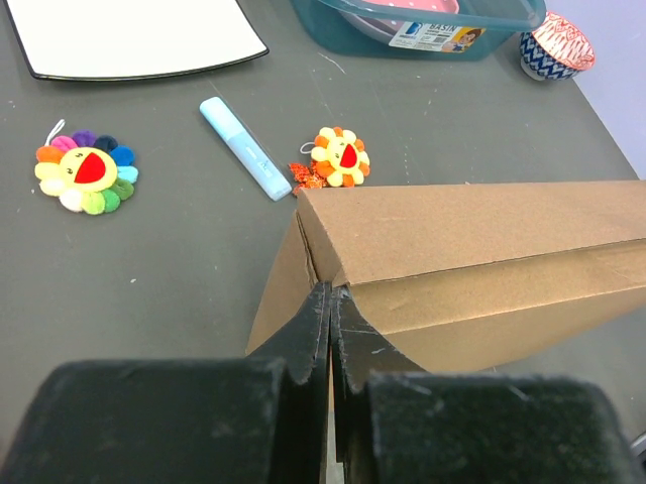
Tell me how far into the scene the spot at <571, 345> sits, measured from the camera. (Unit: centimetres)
Close to 42.1 centimetres.
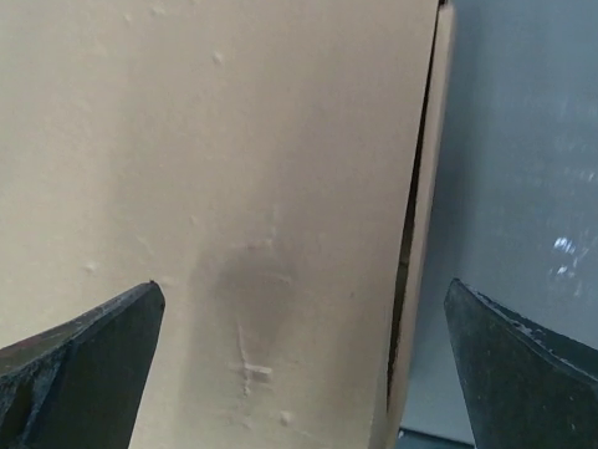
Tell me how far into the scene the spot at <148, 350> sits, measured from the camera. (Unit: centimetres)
Close to 14.0 centimetres.
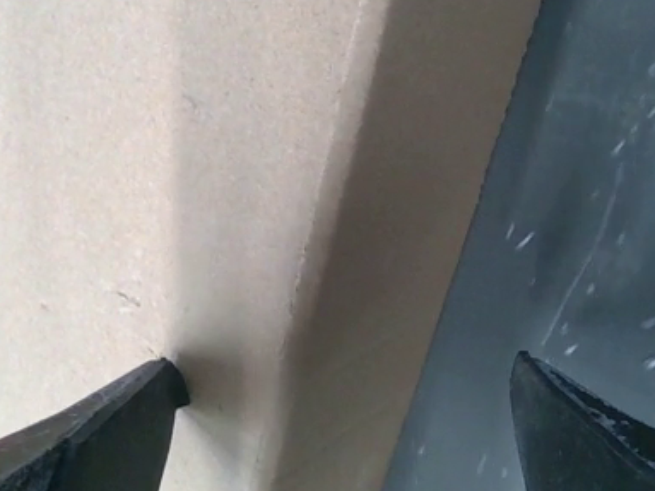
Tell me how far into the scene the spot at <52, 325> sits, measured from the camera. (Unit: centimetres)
Close to 17.7 centimetres.
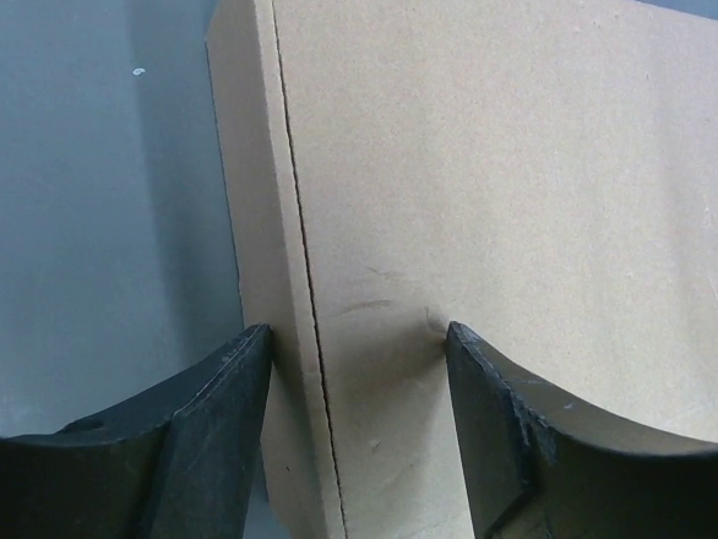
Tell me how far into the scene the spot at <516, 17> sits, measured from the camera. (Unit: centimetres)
Close to 17.7 centimetres.
